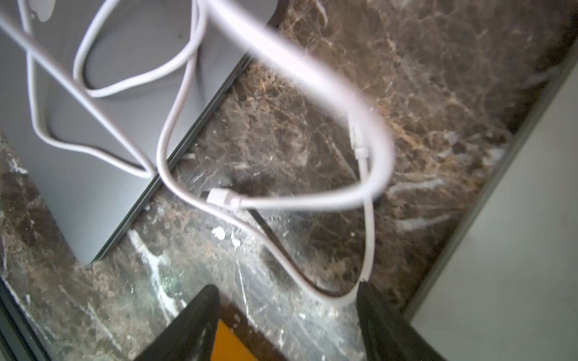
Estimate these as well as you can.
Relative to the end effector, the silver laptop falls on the left.
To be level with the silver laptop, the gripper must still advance 5.6 cm.
